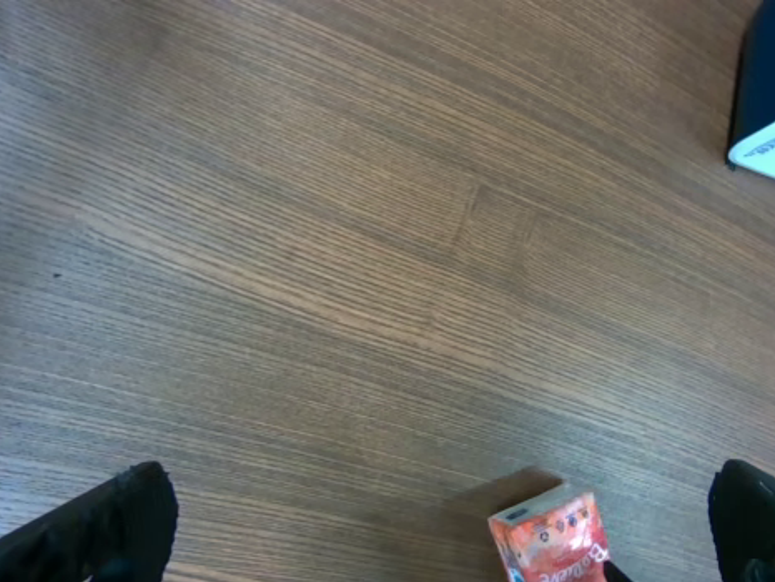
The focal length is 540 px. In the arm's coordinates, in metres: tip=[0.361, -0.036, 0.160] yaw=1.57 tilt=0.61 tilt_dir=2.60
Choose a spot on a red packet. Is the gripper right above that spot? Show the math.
Red packet: pixel (549, 532)
Spot straight below the gripper: (321, 390)
Gap right in the picture ≈ 0.107 m
Gap up in the picture ≈ -0.069 m
Picture right, in the arm's axes = (cos(yaw), sin(yaw)) = (cos(1.57), sin(1.57)) = (0.001, 1.000)
Picture up, in the arm's axes = (-sin(yaw), cos(yaw)) = (-1.000, 0.001)
Move = gap right × picture right + gap up × picture up = 0.107 × (0.001, 1.000) + (-0.069) × (-1.000, 0.001) = (0.069, 0.107) m
New position = tip + move = (0.361, -0.036) + (0.069, 0.107) = (0.430, 0.071) m
Length of the move = √(0.069² + 0.107²) = 0.127 m
Lined up (within 0.02 m)? 0.127 ≥ 0.02, so no
